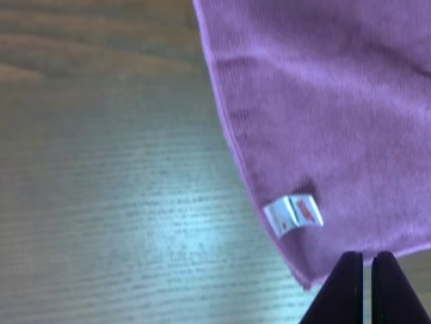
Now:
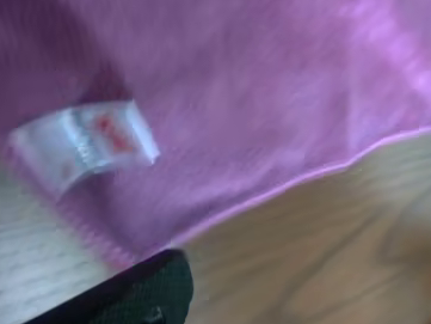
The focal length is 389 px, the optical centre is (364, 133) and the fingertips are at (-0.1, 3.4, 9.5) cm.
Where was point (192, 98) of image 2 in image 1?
[347, 191]
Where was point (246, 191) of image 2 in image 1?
[384, 249]
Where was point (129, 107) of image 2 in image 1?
[310, 197]
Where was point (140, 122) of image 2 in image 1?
[315, 205]
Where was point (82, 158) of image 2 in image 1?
[292, 220]
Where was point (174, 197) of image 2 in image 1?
[337, 246]
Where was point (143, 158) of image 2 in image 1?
[318, 223]
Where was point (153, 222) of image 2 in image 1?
[324, 258]
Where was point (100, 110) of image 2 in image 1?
[299, 198]
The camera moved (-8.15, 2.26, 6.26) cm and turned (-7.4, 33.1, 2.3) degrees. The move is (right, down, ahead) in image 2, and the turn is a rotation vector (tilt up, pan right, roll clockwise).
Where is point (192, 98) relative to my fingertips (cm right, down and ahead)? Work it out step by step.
Match in image 1: (347, 191)
Lens distortion: small
Corrected for the turn = (347, 191) rotated by (7.4, -33.1, -2.3) degrees = (89, 152)
Parallax in x = 89 − 192 = -103 px
Pixels from centre = 89 − 364 = -275 px
Depth = (focal length × move right − pixels from centre × move ahead) ÷ parallax = (389 × (-8.15) − (-275) × 6.26) ÷ (-103) = (-3170.35 − (-1721.5)) ÷ (-103) = -1448.85 ÷ (-103) = 14.1 cm
Right of the camera = (x − centre x) × depth ÷ focal length = (192 − 364) × 14.1 ÷ 389 = -6.2 cm
Down from the camera = (y − centre y) × depth ÷ focal length = (98 − 133) × 14.1 ÷ 389 = -1.3 cm
From the fingertips = (right, down, depth) − fingertips = (-6.2, -1.3, 14.1) − (-0.1, 3.4, 9.5) = (-6.1, -4.7, 4.6) cm
Would the fingertips close on that exact spot? no
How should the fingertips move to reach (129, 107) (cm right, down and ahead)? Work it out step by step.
Match in image 1: (310, 197)
Lens distortion: small
Corrected for the turn = (310, 197) rotated by (7.4, -33.1, -2.3) degrees = (32, 165)
Parallax in x = 32 − 129 = -97 px
Pixels from centre = 32 − 364 = -332 px
Depth = (focal length × move right − pixels from centre × move ahead) ÷ parallax = (389 × (-8.15) − (-332) × 6.26) ÷ (-97) = (-3170.35 − (-2078.32)) ÷ (-97) = -1092.03 ÷ (-97) = 11.3 cm
Right of the camera = (x − centre x) × depth ÷ focal length = (129 − 364) × 11.3 ÷ 389 = -6.8 cm
Down from the camera = (y − centre y) × depth ÷ focal length = (107 − 133) × 11.3 ÷ 389 = -0.8 cm
From the fingertips = (right, down, depth) − fingertips = (-6.8, -0.8, 11.3) − (-0.1, 3.4, 9.5) = (-6.7, -4.2, 1.8) cm
Would the fingertips close on that exact spot? no
